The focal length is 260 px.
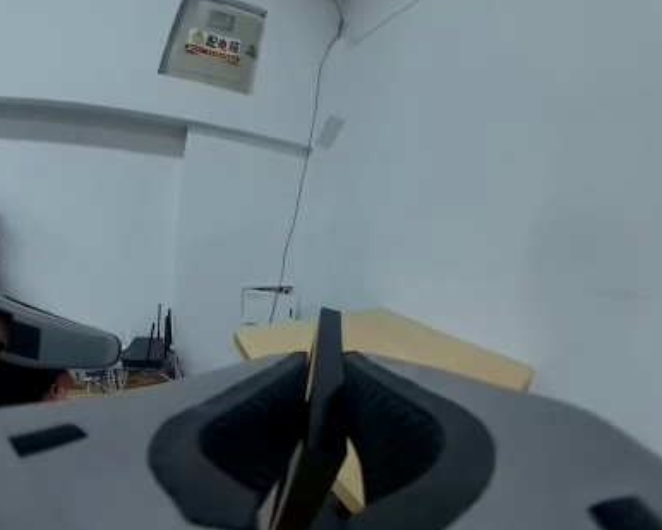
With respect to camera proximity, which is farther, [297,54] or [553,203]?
[297,54]

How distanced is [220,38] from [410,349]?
159.5 centimetres

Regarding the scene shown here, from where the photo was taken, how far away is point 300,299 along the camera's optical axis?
1488mm

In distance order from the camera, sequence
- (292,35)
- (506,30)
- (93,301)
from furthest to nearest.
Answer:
(292,35) > (93,301) > (506,30)

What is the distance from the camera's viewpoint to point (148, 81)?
81.7cm

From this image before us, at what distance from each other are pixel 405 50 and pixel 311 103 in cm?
57.8

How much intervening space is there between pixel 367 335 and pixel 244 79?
1.30 meters

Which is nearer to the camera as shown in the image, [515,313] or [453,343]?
[515,313]

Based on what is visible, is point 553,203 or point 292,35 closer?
point 553,203

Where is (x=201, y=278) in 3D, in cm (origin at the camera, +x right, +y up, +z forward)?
(-62.5, -7.8, 118.0)

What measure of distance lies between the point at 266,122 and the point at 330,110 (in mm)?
354

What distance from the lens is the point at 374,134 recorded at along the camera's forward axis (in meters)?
1.06

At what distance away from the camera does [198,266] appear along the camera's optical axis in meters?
1.16

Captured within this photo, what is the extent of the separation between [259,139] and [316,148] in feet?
1.06

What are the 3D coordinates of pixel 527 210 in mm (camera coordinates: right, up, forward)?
(532, 133, 595)

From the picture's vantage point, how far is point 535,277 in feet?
1.93

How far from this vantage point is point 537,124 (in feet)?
1.75

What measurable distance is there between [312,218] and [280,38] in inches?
40.90

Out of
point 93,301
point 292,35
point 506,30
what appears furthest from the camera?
point 292,35

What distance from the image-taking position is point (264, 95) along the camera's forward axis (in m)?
1.11

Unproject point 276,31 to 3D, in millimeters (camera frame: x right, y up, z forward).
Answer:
(-291, 1251, 1047)

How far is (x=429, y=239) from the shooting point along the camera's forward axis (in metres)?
0.87

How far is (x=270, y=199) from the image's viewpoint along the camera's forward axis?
1291 millimetres
